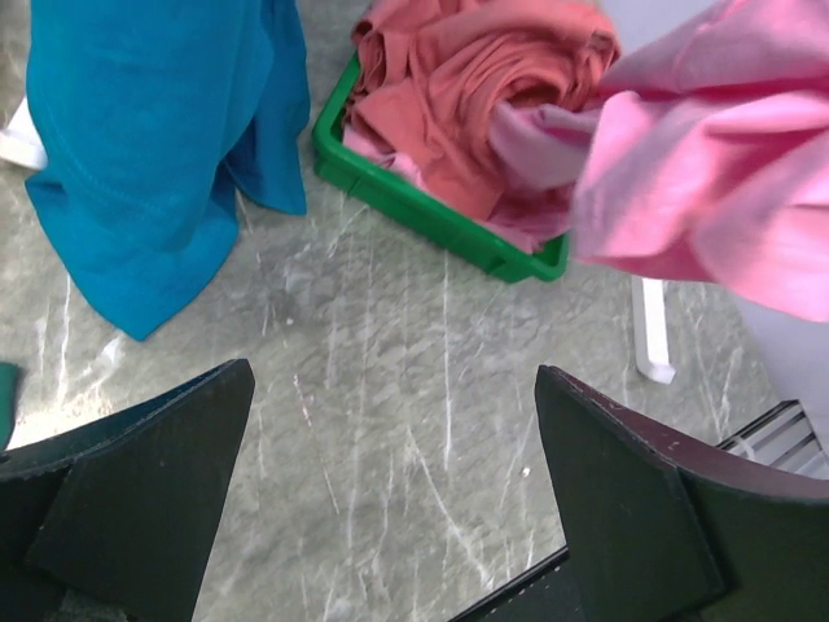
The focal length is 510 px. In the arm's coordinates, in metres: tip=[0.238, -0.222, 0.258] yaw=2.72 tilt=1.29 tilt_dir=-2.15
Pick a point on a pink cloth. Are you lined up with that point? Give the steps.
Pink cloth: at (704, 184)
Where the gripper would land, going straight down: (242, 450)
Gap right in the image ≈ 0.084 m
Gap up in the image ≈ 0.060 m
Image right, in the arm's axes = (cos(yaw), sin(yaw)) = (cos(2.72), sin(2.72)) = (-0.912, 0.409)
Image up, in the arm's axes = (-sin(yaw), cos(yaw)) = (-0.409, -0.912)
Move = gap right · image right + gap up · image up = 0.084 · (-0.912, 0.409) + 0.060 · (-0.409, -0.912) = (-0.101, -0.020) m
Goal = tip + move = (0.238, -0.222) + (-0.101, -0.020) = (0.137, -0.242) m
Distance to move = √((-0.101)² + (-0.020)²) = 0.103 m
Lined up (within 0.02 m)? 0.103 ≥ 0.02, so no
